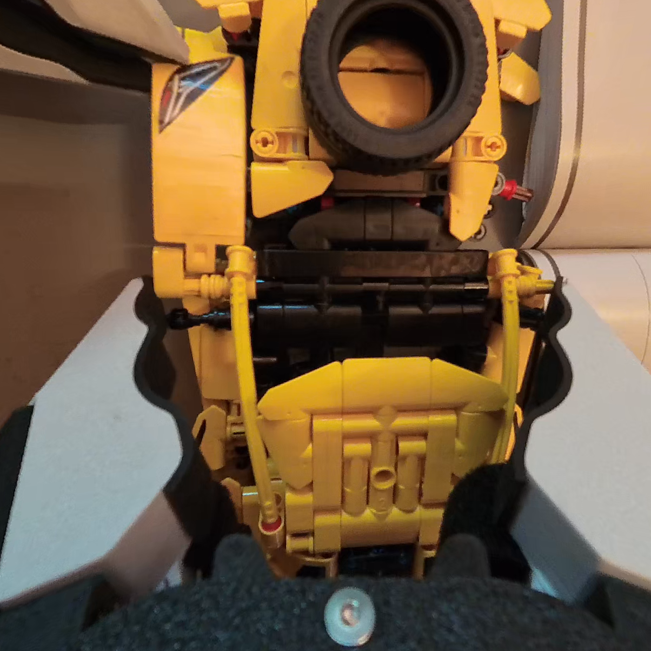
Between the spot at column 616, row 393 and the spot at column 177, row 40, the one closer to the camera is the spot at column 616, row 393.
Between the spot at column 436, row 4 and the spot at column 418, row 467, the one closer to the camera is the spot at column 436, row 4.
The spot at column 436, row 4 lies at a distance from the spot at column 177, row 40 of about 7 centimetres.
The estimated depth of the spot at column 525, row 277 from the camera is 13 centimetres.
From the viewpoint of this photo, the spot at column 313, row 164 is 12 centimetres away.
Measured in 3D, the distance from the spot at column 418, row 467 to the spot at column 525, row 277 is 7 centimetres.
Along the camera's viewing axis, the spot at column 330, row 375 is 12 centimetres out.
